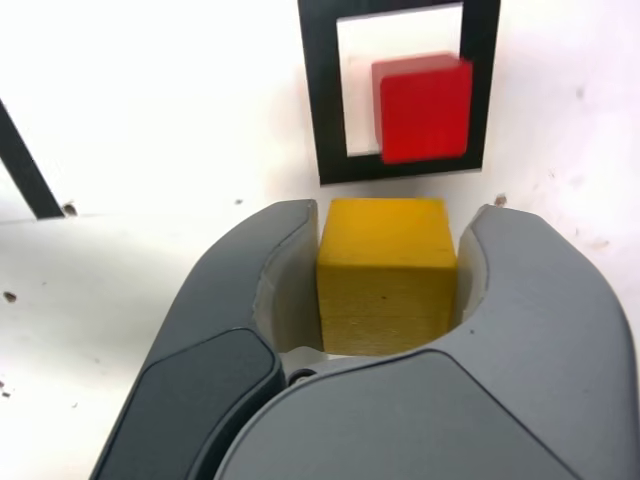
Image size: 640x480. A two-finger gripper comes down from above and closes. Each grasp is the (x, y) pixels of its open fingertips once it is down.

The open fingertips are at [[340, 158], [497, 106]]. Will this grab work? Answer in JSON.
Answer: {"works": true}

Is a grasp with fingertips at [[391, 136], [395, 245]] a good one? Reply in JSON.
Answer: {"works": false, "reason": "finger_hits_object"}

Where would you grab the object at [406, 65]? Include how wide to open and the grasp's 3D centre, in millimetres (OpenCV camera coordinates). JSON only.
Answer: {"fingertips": [[352, 111], [473, 93]], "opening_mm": 62, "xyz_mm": [50, -72, 203]}

